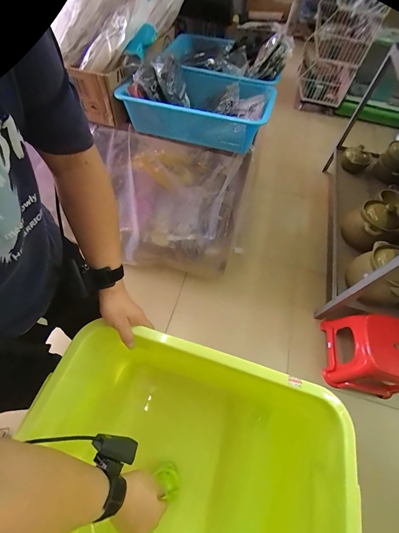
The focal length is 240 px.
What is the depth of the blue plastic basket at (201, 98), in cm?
68.3
